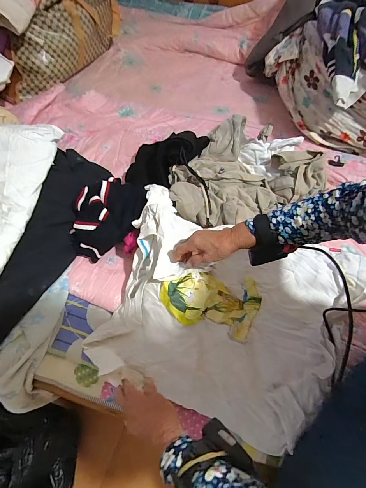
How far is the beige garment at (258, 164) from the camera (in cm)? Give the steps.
Edge pixels: (176, 209), (323, 152)
True span ≈ 41.0 cm
Span in pixels = sqrt((323 - 176)^2 + (209 - 152)^2) = 158 px
Focal length ≈ 260 px
Depth = focal length * true span / span in pixels = 260 * 41.0 / 158 = 67.5 cm
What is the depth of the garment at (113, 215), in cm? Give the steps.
Edge pixels: (118, 177), (81, 256)
True span ≈ 23.0 cm
Span in pixels = sqrt((118 - 81)^2 + (256 - 177)^2) = 87 px
Depth = focal length * true span / span in pixels = 260 * 23.0 / 87 = 68.7 cm
